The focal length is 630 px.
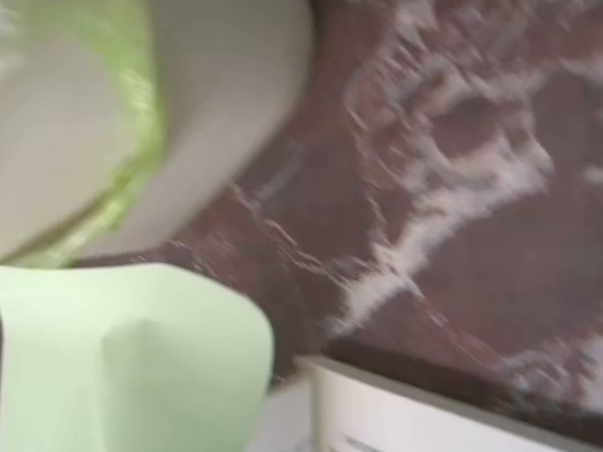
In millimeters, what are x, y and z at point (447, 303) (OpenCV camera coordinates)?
(50, 27, 256)

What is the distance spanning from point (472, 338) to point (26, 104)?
0.175m

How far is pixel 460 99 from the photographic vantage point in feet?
0.820

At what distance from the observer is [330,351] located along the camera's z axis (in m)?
0.293

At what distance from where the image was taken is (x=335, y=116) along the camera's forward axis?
0.287 metres

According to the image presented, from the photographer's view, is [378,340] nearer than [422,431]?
No

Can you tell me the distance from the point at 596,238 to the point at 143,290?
166 mm

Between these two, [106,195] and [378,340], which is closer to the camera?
[106,195]

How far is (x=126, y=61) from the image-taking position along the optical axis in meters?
0.200

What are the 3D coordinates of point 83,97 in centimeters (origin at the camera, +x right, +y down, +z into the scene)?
(-7.4, -4.2, 20.5)

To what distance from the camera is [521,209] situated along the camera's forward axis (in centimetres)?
23.7

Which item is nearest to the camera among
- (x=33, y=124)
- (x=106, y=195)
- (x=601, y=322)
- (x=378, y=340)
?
(x=33, y=124)

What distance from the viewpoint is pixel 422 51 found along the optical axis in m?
0.259

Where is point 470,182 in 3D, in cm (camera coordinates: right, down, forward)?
(5.5, -1.4, 24.8)

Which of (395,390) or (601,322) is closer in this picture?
(601,322)

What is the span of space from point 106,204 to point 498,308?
0.469 feet

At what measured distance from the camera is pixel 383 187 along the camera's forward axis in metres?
0.272

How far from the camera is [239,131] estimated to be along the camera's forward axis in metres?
0.278

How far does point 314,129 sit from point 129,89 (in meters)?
0.106

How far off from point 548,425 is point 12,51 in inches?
7.90

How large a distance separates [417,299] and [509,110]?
7.1 centimetres

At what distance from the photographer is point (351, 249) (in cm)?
28.3

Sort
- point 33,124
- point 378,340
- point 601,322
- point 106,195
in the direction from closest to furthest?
point 33,124
point 601,322
point 106,195
point 378,340
